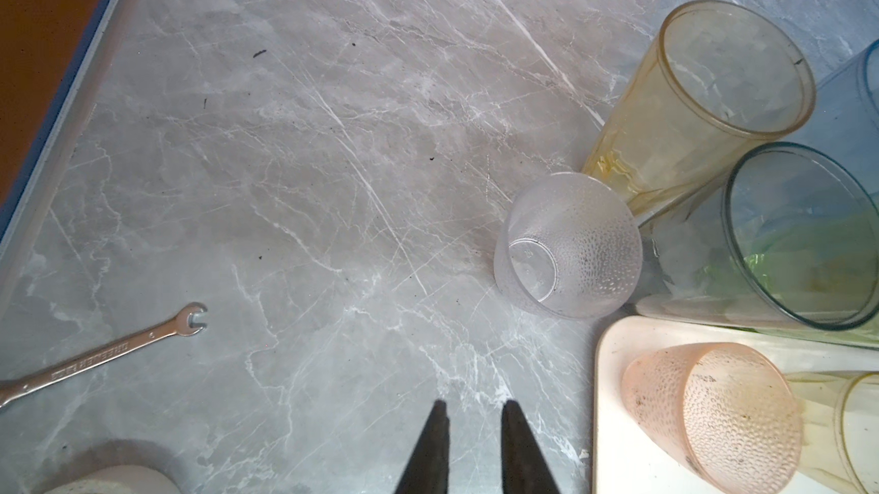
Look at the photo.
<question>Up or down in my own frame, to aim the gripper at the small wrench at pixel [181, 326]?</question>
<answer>It's down.</answer>
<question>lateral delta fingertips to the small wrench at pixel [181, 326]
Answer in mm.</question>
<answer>Best guess: 199mm left.</answer>
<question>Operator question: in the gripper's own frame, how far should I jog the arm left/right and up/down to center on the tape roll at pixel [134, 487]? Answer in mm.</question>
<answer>It's 192mm left and 123mm down in the gripper's frame.</answer>
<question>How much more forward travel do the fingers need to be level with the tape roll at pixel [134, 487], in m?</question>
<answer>0.052m more.</answer>
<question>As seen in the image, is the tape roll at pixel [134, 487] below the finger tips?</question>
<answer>Yes.</answer>
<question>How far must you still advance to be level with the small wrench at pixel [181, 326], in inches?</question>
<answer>Roughly 4.8in ahead of the tips.</answer>
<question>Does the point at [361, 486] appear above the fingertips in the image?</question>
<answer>No.</answer>
